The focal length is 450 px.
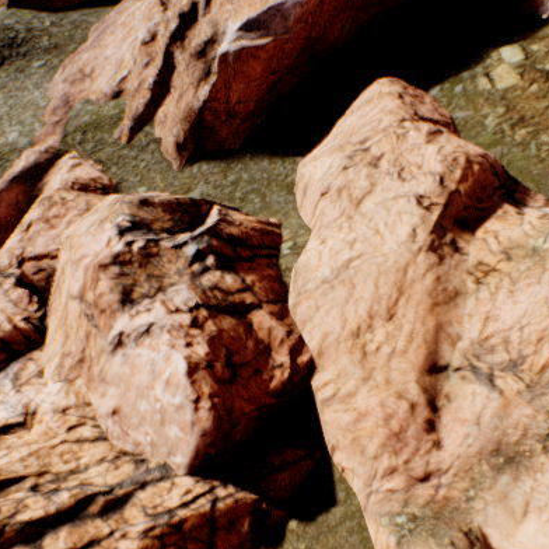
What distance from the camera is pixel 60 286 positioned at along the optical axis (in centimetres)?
2494

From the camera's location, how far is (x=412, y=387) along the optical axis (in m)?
15.8

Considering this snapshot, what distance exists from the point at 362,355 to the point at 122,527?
1023 centimetres

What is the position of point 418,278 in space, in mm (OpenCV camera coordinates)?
(5997, 206, 18234)

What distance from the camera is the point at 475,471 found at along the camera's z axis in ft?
45.5

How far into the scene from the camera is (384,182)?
2182 cm

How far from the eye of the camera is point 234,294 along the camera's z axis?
19.5 m

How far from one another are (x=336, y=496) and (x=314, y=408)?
378 centimetres

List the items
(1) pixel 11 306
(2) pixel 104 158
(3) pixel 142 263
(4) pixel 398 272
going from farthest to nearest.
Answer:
1. (2) pixel 104 158
2. (1) pixel 11 306
3. (3) pixel 142 263
4. (4) pixel 398 272

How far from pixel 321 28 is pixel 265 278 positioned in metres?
21.0

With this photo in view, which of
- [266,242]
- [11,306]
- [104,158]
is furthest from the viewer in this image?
[104,158]

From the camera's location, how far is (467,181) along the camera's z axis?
19366mm

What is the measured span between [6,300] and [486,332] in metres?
24.8

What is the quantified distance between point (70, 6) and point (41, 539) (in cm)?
6960

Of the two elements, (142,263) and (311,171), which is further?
(311,171)

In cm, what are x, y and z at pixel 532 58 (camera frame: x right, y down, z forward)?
(1624, -1334, 2853)

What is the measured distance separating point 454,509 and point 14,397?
20102 mm

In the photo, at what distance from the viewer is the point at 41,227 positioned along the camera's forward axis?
30258mm

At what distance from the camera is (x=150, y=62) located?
4039cm

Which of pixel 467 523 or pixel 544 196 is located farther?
pixel 544 196

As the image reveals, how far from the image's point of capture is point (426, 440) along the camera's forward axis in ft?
49.5

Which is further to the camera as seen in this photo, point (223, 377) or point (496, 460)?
point (223, 377)

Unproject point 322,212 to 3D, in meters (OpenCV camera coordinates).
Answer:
(2.57, -3.07, 23.37)
